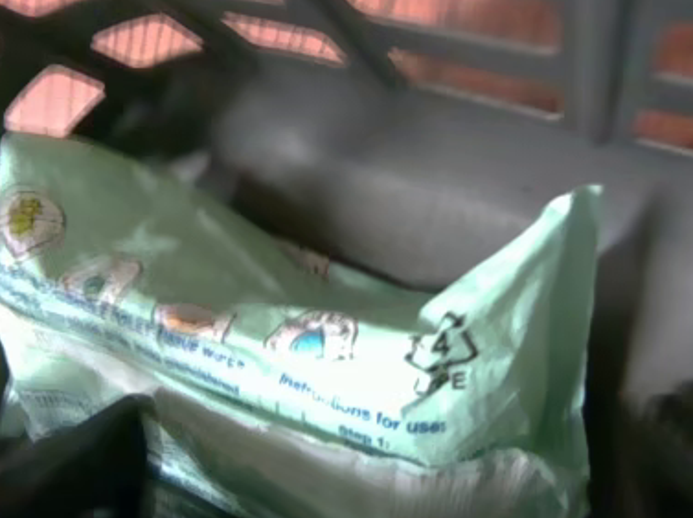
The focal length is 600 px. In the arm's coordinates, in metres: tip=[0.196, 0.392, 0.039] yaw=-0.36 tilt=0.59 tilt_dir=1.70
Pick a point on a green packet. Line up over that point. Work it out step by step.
Green packet: pixel (427, 377)
Going straight down, the gripper lands at: (386, 434)
Offset right in the image ≈ 0.013 m
Offset up in the image ≈ 0.014 m
Image right, in the arm's axes = (cos(yaw), sin(yaw)) = (cos(-0.36), sin(-0.36)) = (0.936, -0.352)
Image up, in the arm's axes = (-sin(yaw), cos(yaw)) = (0.352, 0.936)
Move = offset right * image right + offset up * image up = 0.013 * (0.936, -0.352) + 0.014 * (0.352, 0.936) = (0.017, 0.009) m
New position = tip + move = (0.196, 0.392) + (0.017, 0.009) = (0.213, 0.401) m
Length of the move = sqrt(0.017^2 + 0.009^2) = 0.019 m
Lined up to begin with (within 0.02 m)? 0.019 < 0.02, so yes
